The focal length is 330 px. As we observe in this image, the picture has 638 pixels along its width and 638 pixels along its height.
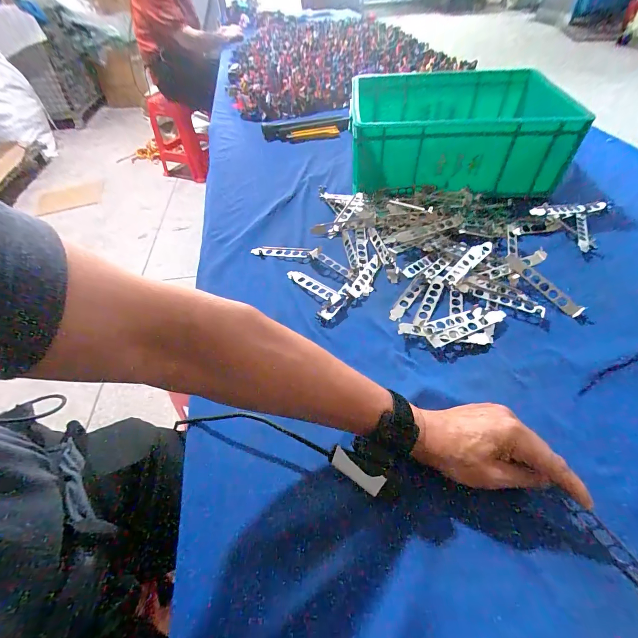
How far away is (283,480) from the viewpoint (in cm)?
34.1

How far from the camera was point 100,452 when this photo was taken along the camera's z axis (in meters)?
0.406

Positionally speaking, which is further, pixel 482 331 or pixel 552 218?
pixel 552 218

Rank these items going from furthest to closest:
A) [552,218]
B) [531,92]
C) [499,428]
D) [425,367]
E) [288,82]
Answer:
[288,82] → [531,92] → [552,218] → [425,367] → [499,428]

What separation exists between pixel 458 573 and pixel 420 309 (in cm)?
30.4

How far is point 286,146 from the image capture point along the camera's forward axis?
0.895 meters

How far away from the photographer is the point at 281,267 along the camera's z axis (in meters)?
0.566

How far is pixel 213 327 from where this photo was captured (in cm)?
22.8

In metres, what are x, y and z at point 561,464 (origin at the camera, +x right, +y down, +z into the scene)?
(0.204, 0.122, 0.273)

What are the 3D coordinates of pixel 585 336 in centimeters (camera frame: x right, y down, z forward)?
(34.8, 2.3, 42.7)

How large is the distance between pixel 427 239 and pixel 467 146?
0.653ft

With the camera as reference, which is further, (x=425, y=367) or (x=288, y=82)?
(x=288, y=82)

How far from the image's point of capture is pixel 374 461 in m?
0.310

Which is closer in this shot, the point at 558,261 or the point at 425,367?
the point at 425,367

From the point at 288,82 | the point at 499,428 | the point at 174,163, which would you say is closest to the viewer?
the point at 499,428

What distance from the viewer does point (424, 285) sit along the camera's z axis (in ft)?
1.643

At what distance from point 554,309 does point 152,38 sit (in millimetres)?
2125

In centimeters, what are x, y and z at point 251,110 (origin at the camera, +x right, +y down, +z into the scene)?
(-21.4, -66.1, 103.5)

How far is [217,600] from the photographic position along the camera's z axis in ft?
0.987

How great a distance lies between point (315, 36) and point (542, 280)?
1.381 metres

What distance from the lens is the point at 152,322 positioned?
208mm

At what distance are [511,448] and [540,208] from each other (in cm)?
49.3

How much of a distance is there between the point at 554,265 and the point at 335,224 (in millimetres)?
365
